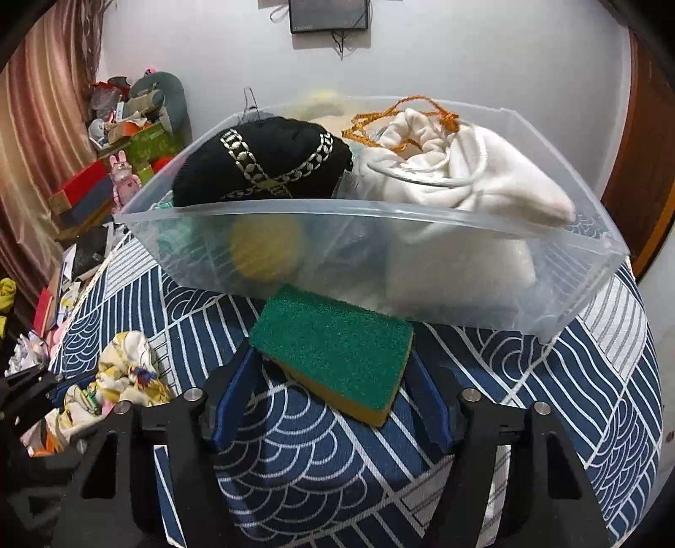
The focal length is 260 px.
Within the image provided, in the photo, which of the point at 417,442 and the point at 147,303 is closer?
the point at 417,442

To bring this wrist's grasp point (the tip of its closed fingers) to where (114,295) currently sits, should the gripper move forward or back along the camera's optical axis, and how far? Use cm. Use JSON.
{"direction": "forward", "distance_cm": 4.9}

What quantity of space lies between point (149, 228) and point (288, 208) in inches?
3.58

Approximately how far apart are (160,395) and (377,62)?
61.27 inches

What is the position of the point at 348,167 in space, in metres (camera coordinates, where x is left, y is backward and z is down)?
(-0.008, -0.107, -0.050)

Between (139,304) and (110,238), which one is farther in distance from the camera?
(110,238)

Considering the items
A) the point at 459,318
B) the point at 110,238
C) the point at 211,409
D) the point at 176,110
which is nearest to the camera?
the point at 211,409

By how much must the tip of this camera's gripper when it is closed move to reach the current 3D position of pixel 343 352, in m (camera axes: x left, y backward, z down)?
(-0.004, 0.032, -0.009)

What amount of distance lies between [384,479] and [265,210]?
0.118 m

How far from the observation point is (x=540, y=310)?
0.095 meters

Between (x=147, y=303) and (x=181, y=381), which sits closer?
(x=181, y=381)

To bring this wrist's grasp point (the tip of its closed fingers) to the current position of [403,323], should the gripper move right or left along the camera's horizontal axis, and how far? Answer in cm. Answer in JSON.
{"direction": "right", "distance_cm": 2.8}

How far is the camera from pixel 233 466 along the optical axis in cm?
9.3

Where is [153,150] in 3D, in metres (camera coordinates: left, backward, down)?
(1.052, -1.148, -0.775)

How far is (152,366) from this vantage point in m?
0.119

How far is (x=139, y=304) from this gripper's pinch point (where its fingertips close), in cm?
15.7

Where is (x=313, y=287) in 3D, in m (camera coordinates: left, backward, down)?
(0.008, -0.126, 0.003)

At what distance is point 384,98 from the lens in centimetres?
17.3

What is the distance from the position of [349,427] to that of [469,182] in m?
0.110

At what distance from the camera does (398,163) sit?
9.3 centimetres

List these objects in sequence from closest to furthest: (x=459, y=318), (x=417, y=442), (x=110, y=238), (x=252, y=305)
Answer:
(x=417, y=442)
(x=459, y=318)
(x=252, y=305)
(x=110, y=238)

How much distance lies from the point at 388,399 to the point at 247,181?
9.6 centimetres

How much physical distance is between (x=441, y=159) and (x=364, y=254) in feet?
0.179

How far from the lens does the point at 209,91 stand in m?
1.180

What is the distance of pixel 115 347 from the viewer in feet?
0.383

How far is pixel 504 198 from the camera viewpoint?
6.5 cm

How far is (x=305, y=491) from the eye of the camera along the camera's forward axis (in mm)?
86
